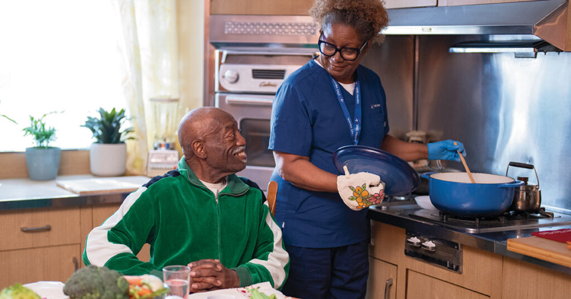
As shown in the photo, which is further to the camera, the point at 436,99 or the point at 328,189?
the point at 436,99

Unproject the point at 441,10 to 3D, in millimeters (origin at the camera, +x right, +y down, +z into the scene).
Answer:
(645, -574, 2184)

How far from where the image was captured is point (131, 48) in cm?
300

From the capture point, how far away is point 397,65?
2812 mm

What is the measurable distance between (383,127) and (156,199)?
0.97 m

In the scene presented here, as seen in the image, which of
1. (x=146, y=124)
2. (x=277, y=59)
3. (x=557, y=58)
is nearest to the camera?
(x=557, y=58)

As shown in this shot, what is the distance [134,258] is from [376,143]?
105 centimetres

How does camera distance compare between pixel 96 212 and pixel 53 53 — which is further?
pixel 53 53

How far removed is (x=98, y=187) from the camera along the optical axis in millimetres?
2545

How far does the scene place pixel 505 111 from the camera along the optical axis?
8.01 ft

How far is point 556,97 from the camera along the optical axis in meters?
2.25

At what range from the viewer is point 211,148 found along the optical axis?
1584mm

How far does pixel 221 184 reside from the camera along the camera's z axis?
166 cm

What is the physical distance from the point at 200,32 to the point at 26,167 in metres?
1.27

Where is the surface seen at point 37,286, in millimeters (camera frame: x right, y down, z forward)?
(-578, 319, 1229)

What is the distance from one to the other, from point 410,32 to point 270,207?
1.00 m

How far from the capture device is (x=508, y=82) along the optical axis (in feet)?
7.95

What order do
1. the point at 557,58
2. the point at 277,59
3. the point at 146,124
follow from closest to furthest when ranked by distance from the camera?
the point at 557,58 → the point at 277,59 → the point at 146,124

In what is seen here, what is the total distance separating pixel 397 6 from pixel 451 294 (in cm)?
123

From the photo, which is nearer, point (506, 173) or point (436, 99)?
point (506, 173)

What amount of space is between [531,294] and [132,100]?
2285mm

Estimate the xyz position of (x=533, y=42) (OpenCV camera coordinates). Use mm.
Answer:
(1039, -447, 2205)

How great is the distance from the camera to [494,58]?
2.48m
